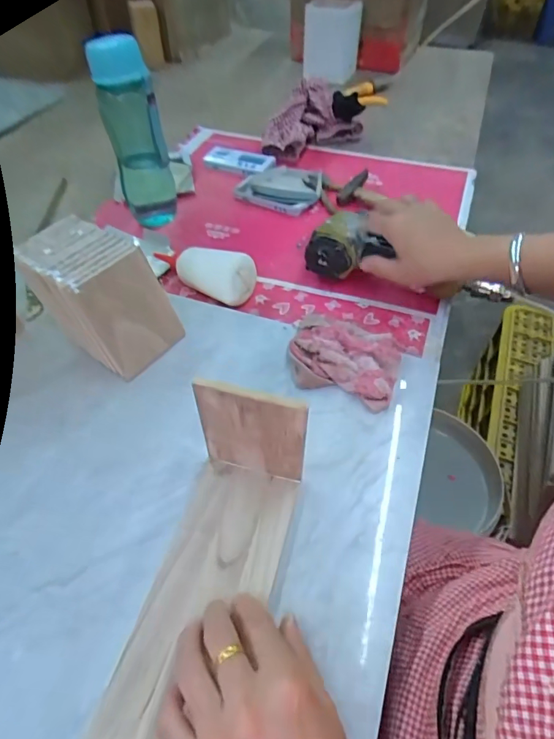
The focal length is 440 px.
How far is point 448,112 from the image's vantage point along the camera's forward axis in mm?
979

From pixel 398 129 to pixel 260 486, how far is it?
83.0 centimetres

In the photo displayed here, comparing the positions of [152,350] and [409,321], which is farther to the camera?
[409,321]

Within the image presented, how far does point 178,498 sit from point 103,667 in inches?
5.03

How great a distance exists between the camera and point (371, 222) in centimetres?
51.1

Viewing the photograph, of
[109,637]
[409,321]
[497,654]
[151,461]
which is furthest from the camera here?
[409,321]

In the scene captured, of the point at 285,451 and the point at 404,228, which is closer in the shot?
the point at 285,451

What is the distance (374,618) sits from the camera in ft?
1.086

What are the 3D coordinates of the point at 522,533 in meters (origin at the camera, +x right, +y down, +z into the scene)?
(0.400, 0.267, 0.716)

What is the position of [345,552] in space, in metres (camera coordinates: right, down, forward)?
(0.056, 0.149, 0.358)

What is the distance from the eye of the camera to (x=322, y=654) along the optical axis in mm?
314

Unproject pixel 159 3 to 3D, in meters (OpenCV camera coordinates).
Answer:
(-0.304, -0.947, 1.139)

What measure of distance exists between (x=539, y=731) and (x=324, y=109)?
3.124ft

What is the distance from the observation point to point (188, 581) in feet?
1.109

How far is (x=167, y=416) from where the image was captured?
441mm

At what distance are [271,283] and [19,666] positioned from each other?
46.7 cm

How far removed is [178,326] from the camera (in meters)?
0.501

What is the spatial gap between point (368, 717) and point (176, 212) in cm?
69.4

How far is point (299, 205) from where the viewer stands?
71.6 cm

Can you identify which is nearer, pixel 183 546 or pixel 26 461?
pixel 183 546

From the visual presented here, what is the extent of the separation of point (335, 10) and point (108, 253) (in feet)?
3.165

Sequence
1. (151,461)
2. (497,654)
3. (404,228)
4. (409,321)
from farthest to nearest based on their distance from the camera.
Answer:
(409,321) → (404,228) → (151,461) → (497,654)

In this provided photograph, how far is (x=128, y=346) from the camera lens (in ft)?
1.515
